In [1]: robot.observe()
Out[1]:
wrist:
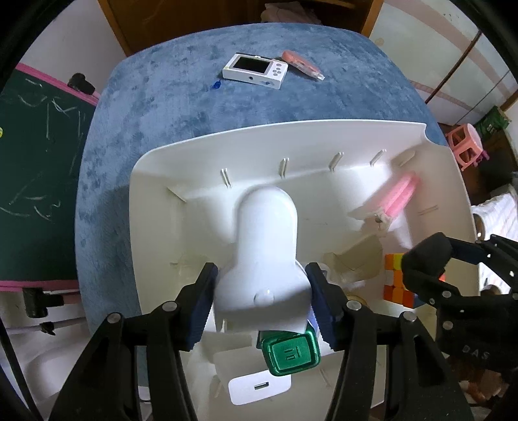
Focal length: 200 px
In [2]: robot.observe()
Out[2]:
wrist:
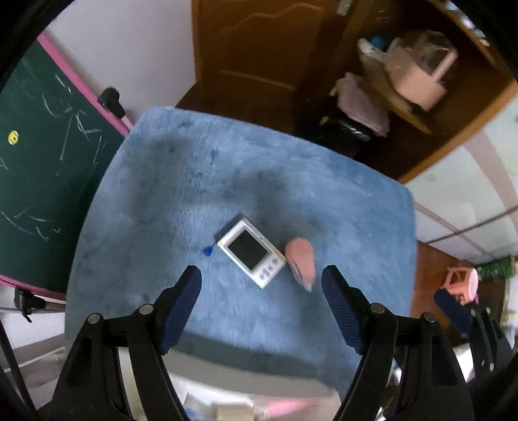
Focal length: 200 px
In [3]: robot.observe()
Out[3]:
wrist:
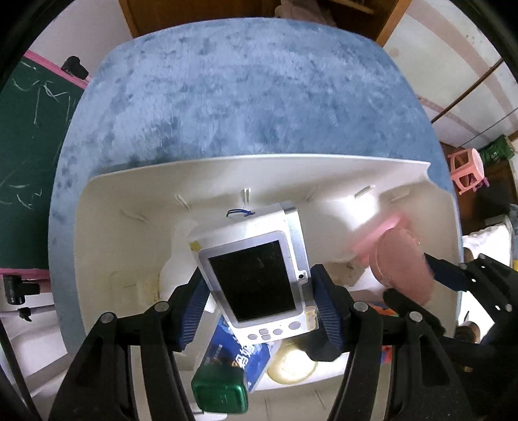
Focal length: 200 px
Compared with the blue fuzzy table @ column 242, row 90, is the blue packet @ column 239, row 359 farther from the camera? No.
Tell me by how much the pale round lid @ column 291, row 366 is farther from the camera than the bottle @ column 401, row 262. 0.033 meters.
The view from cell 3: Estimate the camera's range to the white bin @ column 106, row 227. 0.127 meters.
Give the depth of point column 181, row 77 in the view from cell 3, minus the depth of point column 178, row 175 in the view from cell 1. 0.052 meters.
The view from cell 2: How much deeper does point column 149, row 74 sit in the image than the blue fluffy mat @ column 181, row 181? 0.367 meters.
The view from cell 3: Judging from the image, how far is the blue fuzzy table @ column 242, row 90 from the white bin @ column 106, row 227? 0.215 meters.
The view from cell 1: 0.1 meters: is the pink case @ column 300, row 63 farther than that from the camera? Yes.
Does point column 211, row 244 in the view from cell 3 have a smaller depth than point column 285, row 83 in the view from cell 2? Yes.
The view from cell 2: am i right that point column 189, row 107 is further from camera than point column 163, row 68 Yes.
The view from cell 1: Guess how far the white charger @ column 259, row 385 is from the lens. 0.113 meters.
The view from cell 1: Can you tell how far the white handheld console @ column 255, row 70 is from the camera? 0.228 meters.
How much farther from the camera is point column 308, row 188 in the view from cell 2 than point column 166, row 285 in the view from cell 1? 0.192 meters.
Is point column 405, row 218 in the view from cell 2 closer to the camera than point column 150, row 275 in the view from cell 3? No.
